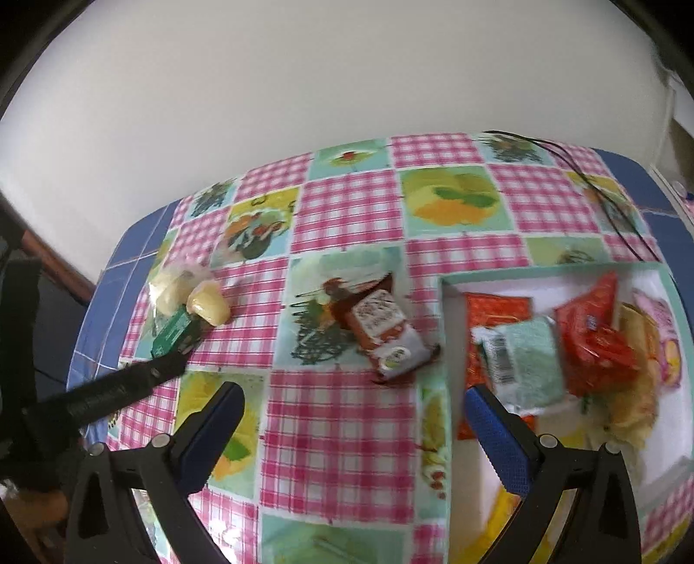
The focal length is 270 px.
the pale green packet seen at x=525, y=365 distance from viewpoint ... 14.0 cm
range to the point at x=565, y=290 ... 18.7 cm
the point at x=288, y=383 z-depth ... 21.8 cm
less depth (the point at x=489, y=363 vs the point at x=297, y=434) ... The point at x=489, y=363
